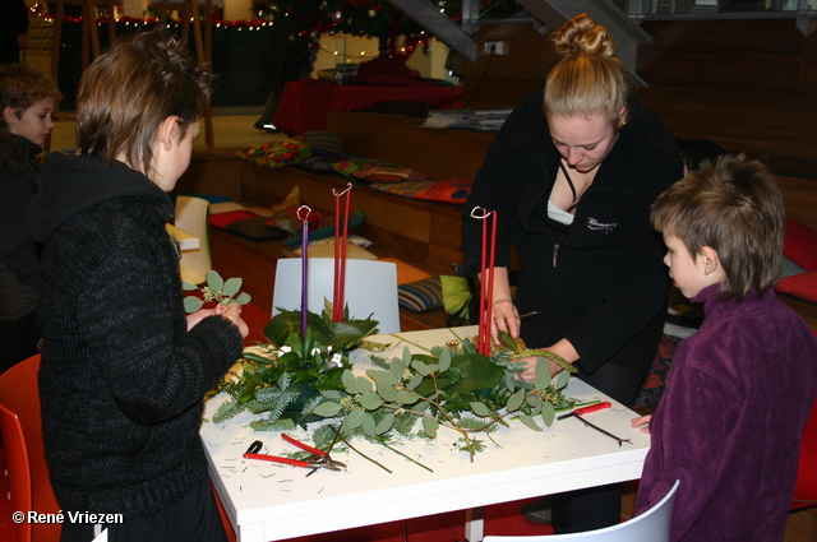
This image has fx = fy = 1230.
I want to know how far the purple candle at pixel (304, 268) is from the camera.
Its depth is about 87.6 in.
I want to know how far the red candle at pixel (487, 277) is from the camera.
Its depth is about 94.9 in.
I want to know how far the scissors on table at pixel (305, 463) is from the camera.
Its depth is about 79.4 in.
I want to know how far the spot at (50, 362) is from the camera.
Its depth is about 75.8 in.
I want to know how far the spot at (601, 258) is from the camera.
Its depth is about 101.3 in.
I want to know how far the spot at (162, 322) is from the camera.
Its depth is about 73.8 in.
